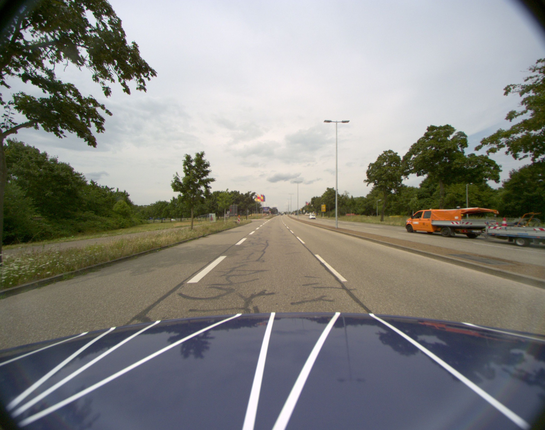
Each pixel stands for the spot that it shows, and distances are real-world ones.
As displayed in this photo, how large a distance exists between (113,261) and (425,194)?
63061mm

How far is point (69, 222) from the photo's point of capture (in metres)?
27.5

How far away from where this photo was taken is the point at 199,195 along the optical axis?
15802 mm

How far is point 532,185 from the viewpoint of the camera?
26335 millimetres

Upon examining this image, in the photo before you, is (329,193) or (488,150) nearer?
(488,150)

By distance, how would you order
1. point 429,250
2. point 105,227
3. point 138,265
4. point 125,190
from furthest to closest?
point 125,190 → point 105,227 → point 429,250 → point 138,265

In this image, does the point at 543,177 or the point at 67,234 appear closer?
the point at 67,234

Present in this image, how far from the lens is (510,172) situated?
29.1m

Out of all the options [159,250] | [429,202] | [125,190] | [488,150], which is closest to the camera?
[159,250]

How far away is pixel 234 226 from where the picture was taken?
26.8 metres

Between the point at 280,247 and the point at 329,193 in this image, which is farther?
the point at 329,193

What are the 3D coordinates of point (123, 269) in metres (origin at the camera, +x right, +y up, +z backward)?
(-5.16, -1.78, -6.56)

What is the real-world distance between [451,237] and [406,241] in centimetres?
610

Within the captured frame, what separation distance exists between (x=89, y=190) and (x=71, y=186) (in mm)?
23055

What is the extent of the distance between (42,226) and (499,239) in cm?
3708

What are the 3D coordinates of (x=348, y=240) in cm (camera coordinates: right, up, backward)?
(452, -140, -1159)

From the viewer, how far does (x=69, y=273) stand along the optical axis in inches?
214

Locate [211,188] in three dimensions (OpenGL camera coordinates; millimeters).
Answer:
(-5588, 2565, -17132)

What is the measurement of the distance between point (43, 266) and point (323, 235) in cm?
1376

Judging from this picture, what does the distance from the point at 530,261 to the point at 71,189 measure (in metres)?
38.1

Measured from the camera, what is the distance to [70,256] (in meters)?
6.53

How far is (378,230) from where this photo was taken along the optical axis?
18.8 meters

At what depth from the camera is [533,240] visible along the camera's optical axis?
331 inches
